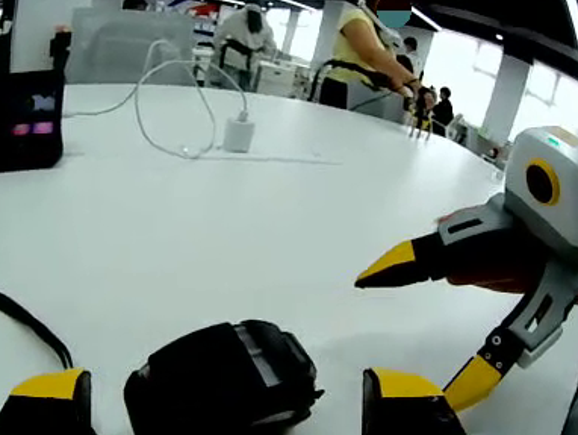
[INFO] Euclidean distance the tape measure at [220, 394] to the point at [142, 176]: 35.9 centimeters
[INFO] distance from camera to the tape measure at [220, 394]: 10.0 centimeters
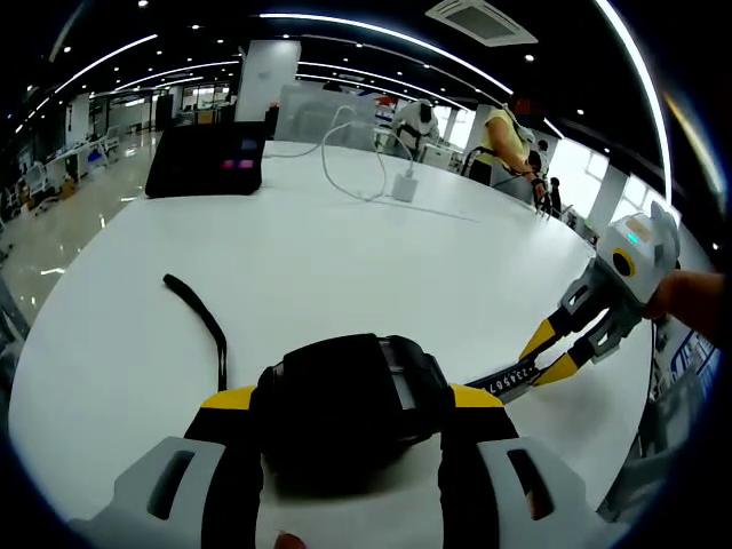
[INFO] Euclidean distance the point at [316, 160] to the blade at [509, 378]: 72.2 centimeters
[INFO] distance from camera to the point at [392, 384]: 7.9 centimeters
